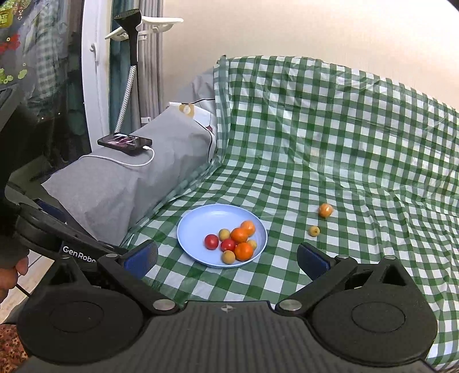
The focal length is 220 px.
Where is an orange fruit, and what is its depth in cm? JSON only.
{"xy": [325, 210], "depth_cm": 54.3}
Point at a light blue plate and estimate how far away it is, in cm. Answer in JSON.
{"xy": [200, 220], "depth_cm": 50.8}
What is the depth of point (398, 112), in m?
0.563
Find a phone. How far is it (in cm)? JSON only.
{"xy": [125, 141], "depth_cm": 49.1}
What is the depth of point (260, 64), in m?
0.715
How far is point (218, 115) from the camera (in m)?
0.740
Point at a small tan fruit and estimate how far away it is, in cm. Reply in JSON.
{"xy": [313, 230], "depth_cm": 48.7}
